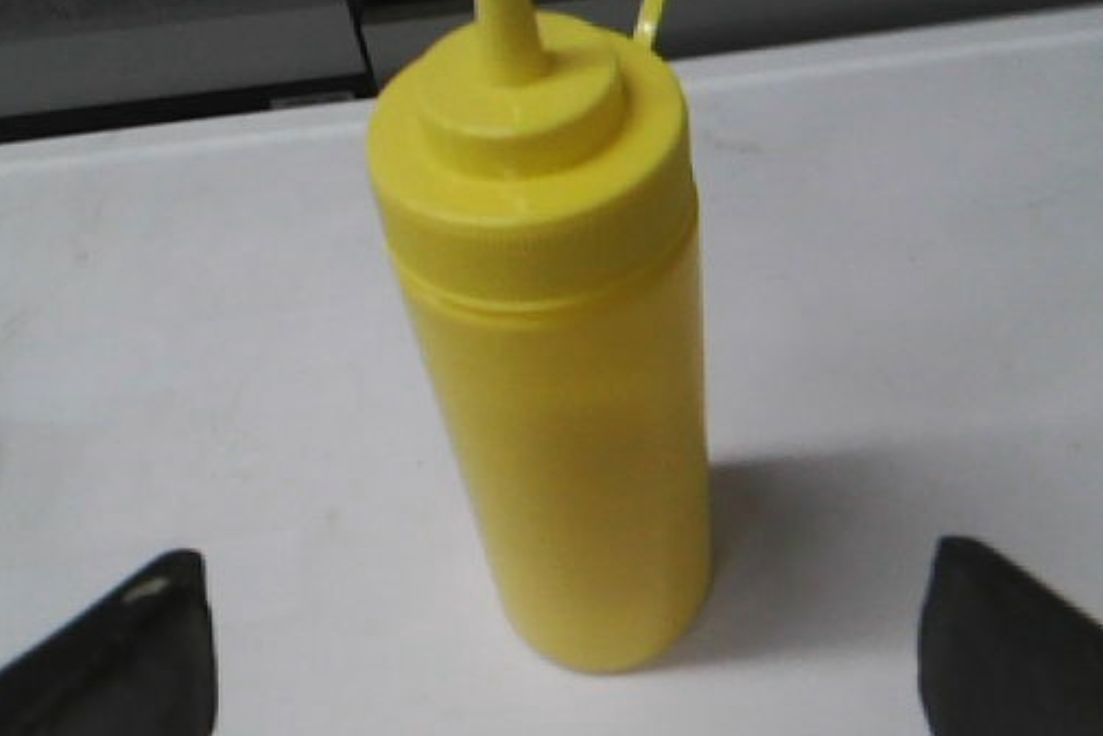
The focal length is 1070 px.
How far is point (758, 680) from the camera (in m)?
0.288
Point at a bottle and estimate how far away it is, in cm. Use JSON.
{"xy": [527, 147], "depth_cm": 18.1}
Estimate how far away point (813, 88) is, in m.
0.458
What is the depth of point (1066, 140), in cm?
41.9
